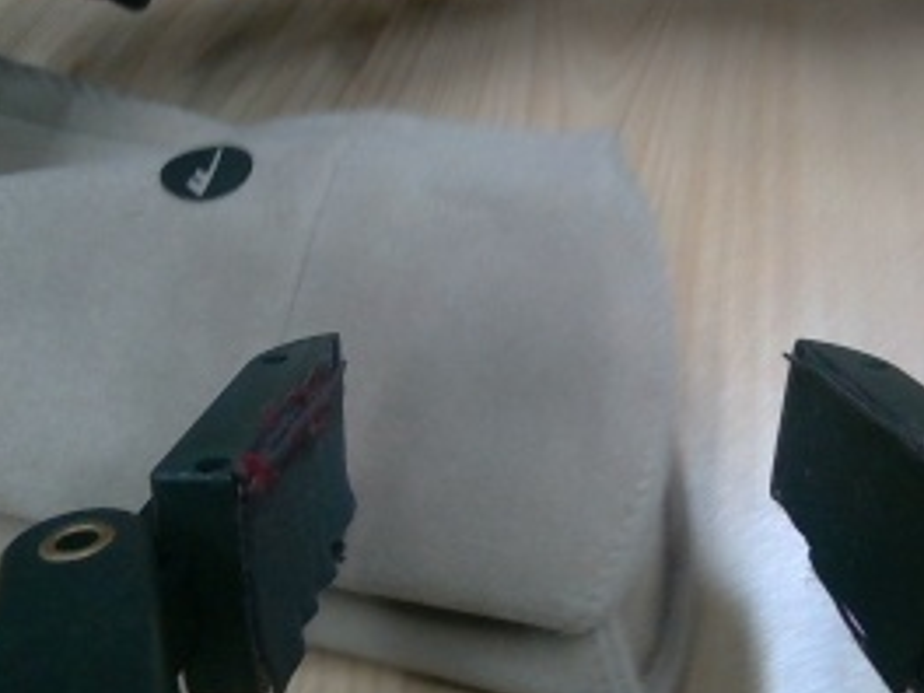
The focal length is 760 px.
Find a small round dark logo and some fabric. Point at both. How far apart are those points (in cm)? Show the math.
Small round dark logo: pixel (208, 173), depth ≈ 14.0 cm
Fabric: pixel (5, 337), depth ≈ 11.6 cm
Offset in the image plane ≈ 3.8 cm
Depth offset = 14.0 - 11.6 = 2.4 cm
Total distance = sqrt(offset in the image plane^2 + depth offset^2) = sqrt(3.8^2 + 2.4^2) = 4.5 cm
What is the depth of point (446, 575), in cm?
9.8
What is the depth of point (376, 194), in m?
0.136
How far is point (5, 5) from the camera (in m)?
0.205
